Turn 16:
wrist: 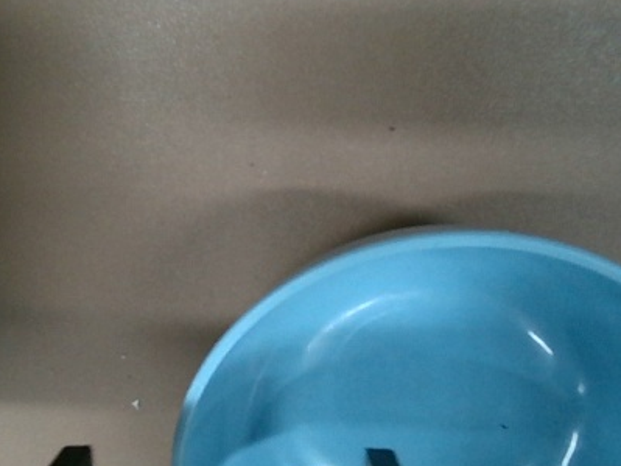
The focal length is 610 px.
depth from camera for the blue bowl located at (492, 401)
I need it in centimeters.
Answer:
~18.5 cm.
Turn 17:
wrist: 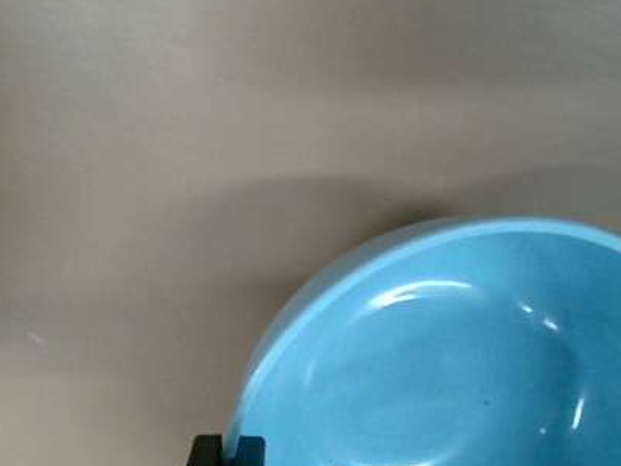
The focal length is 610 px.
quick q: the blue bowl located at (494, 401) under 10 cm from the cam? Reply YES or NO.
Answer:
NO.
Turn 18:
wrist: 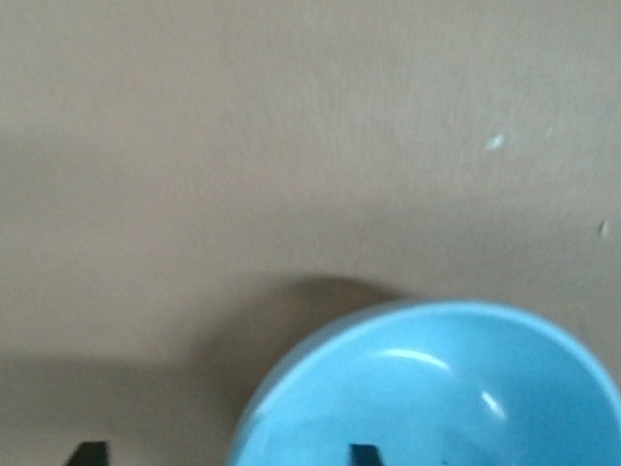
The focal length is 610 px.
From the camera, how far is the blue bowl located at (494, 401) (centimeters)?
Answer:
~21.2 cm.
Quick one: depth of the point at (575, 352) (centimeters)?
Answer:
~19.4 cm.
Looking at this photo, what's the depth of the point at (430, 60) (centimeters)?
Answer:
~21.1 cm.
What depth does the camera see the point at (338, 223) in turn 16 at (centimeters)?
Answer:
~17.9 cm.
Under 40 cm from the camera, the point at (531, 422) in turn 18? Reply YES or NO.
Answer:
YES.
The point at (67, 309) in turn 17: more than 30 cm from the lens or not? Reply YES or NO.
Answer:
NO.
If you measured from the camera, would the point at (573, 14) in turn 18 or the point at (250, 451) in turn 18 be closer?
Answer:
The point at (250, 451) in turn 18.
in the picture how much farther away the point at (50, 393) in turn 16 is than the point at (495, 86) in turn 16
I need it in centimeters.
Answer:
~2.9 cm.
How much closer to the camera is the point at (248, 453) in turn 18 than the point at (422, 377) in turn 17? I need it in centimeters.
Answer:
3.0 cm.
